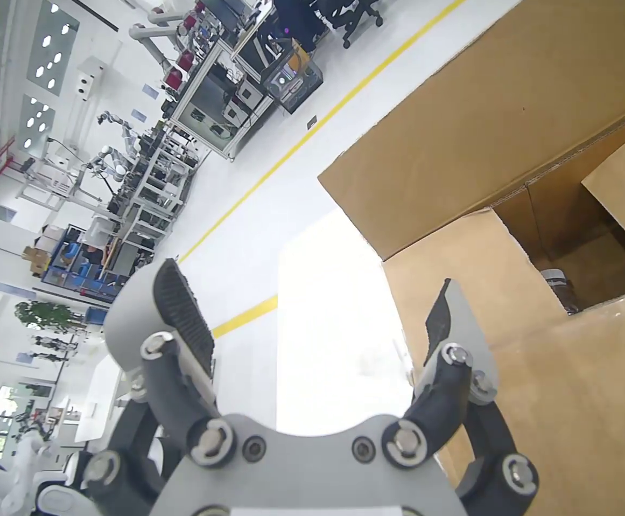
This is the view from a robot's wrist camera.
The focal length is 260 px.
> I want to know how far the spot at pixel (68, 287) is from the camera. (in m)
About 4.34 m
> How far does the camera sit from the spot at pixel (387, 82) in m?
About 1.74 m
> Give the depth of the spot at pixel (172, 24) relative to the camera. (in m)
About 2.81 m
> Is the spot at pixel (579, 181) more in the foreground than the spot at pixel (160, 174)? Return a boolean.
True
